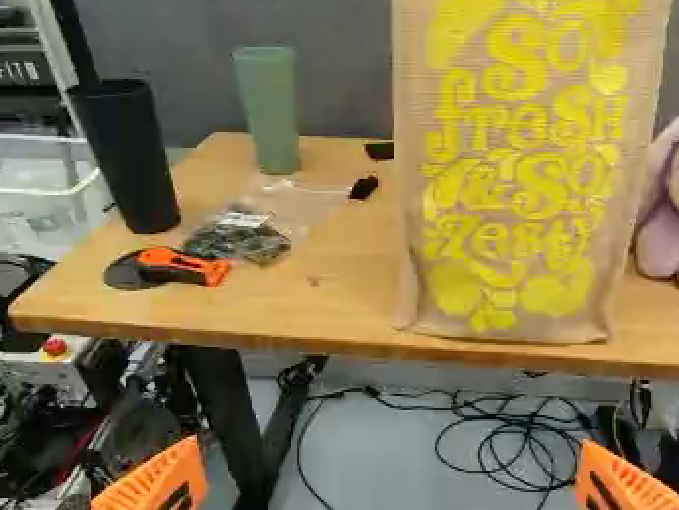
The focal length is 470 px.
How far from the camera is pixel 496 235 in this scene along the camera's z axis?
1.318 feet

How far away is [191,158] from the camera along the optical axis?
88.3 cm

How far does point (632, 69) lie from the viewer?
36.0cm

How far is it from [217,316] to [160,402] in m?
0.46

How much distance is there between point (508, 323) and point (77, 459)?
57.5 cm

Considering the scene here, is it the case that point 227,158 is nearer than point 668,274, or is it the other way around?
point 668,274

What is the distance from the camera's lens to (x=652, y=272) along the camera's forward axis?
0.51 m

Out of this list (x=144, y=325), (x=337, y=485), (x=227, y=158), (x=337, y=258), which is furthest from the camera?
(x=337, y=485)

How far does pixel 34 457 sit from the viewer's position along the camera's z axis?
0.62 m

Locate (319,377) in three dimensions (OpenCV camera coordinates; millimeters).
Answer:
(-58, 350, 1326)

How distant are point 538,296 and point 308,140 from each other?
63.5 centimetres

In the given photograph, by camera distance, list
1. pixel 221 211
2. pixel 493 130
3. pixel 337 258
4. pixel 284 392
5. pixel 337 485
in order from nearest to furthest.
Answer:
pixel 493 130
pixel 337 258
pixel 221 211
pixel 337 485
pixel 284 392

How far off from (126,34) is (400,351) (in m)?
0.86

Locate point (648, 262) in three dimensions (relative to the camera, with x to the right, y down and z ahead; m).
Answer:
(0.352, 0.007, 0.513)

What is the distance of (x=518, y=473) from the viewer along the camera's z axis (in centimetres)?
100.7

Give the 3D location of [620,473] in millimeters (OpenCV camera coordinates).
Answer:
(70, 53, 102)

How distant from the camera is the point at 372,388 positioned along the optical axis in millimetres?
1275

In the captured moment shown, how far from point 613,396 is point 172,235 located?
113.9cm

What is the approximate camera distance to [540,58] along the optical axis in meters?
0.35

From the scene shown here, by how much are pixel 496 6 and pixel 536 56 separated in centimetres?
4.2

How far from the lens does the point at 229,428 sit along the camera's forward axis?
2.718ft

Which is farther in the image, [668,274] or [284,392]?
[284,392]

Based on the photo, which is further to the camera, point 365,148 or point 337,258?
point 365,148
